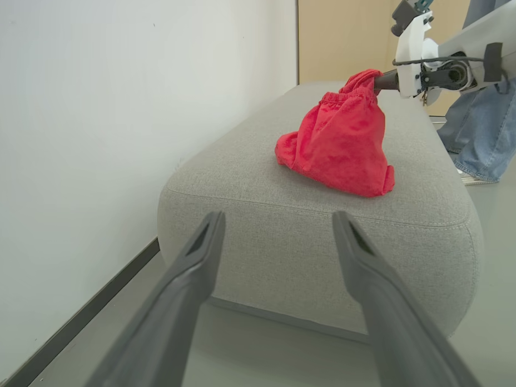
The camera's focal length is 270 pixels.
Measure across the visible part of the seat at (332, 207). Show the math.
Actual size ≈ 54.2 cm
Edge pixels: (172, 176), (482, 236)
Size in pixels = sqrt((482 - 172)^2 + (236 - 176)^2) = 316 px
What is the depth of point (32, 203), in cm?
51.7
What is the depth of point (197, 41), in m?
0.884
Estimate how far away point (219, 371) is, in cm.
55.1
